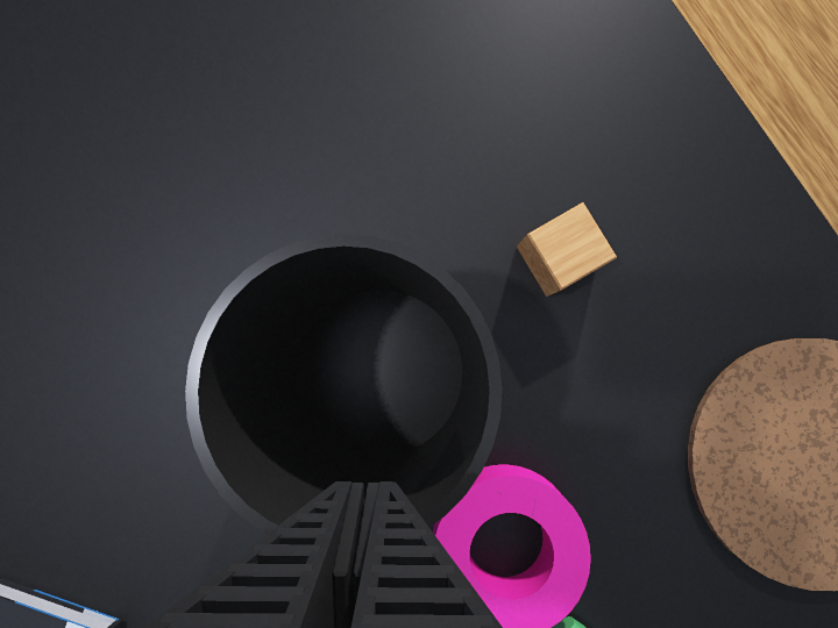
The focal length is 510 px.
Measured along the approach axis, the fingertips are short of the coaster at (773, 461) by 4 in.
The block lies roughly 5 in from the fingertips.
Relative to where the jaws point in the wrist view, the roll of tape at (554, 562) is 3 in down.
